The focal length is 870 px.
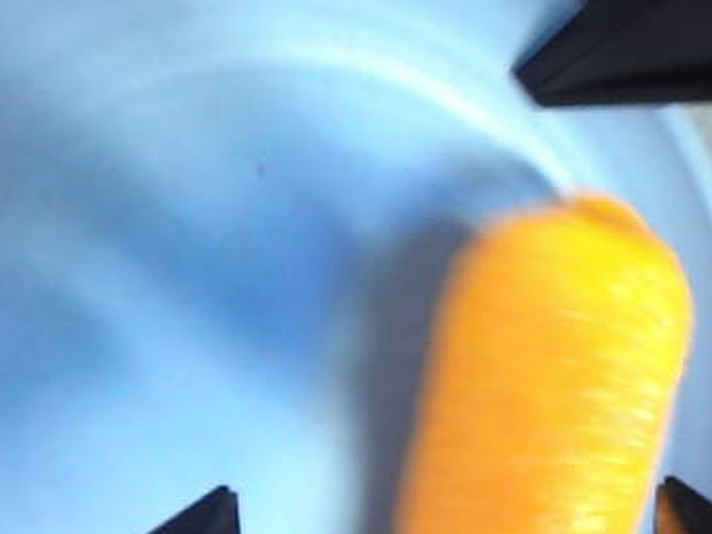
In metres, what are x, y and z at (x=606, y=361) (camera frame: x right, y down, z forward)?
(0.056, 0.021, 0.191)

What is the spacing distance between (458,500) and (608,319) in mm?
54

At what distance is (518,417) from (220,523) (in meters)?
0.10

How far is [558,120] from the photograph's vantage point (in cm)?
26.6

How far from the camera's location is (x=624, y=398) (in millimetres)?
191

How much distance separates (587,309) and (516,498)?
45mm

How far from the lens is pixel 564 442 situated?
191mm

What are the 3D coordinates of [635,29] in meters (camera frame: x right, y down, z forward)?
(0.054, -0.046, 0.168)

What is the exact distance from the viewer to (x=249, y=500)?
211mm

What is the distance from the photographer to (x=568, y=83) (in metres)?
0.18

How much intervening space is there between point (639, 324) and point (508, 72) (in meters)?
0.10

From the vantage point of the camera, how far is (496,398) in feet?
0.64

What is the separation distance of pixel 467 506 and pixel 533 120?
121mm

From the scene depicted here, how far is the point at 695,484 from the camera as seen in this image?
0.27 m

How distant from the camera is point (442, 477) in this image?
0.20 m

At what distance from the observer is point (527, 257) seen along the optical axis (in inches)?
7.73

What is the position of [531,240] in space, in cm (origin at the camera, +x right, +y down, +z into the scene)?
(4.0, -0.6, 19.7)
